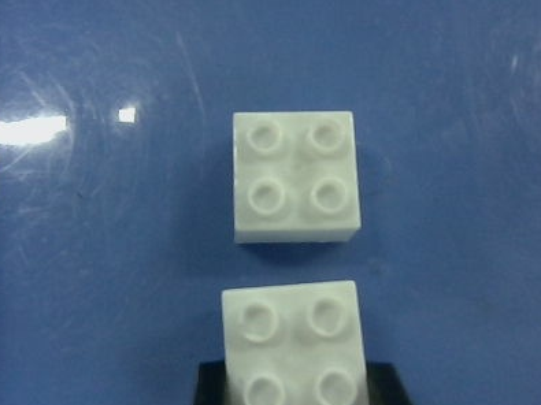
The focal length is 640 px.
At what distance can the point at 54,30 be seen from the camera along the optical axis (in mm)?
192

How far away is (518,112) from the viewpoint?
193 mm

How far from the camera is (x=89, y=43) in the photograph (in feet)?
0.628

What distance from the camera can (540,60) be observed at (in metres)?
0.198

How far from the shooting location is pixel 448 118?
19.2 cm

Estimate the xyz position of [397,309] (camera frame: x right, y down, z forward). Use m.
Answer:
(0.035, 0.029, 0.178)

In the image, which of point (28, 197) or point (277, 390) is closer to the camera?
point (277, 390)

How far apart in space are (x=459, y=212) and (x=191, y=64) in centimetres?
9.0

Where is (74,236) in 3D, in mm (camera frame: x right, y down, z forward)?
(-55, 9, 177)

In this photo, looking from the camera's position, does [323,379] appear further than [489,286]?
No

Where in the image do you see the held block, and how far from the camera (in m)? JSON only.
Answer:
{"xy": [295, 355], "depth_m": 0.149}

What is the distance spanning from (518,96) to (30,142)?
14.6 cm

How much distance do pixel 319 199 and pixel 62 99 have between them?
0.084 m

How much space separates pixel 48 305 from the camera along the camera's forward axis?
173 millimetres

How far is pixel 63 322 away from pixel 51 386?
0.017 m

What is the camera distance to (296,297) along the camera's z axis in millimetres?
152

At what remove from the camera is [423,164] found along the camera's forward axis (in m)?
0.188

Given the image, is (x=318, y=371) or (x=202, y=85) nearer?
(x=318, y=371)
